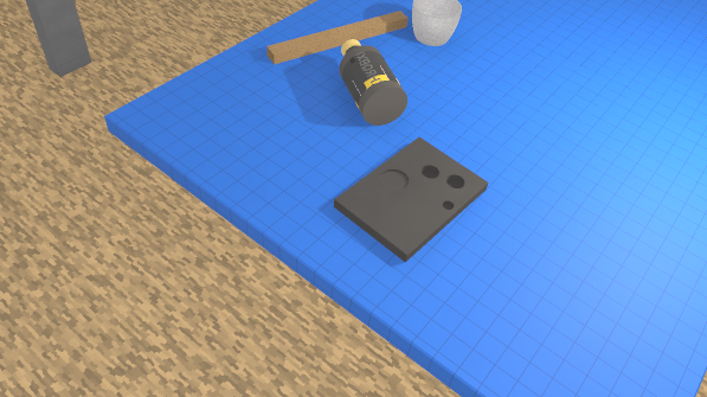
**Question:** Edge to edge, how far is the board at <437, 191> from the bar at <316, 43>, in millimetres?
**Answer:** 238 millimetres

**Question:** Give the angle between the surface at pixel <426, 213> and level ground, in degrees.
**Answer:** 0 deg

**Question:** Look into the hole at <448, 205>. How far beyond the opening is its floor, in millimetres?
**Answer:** 8 millimetres

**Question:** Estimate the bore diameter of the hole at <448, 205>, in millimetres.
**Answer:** 14 millimetres

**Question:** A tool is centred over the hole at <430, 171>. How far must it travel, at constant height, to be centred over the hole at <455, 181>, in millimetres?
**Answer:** 34 millimetres

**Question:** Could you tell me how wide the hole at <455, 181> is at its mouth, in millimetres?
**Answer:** 24 millimetres

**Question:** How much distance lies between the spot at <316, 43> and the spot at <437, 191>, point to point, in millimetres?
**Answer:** 329 millimetres

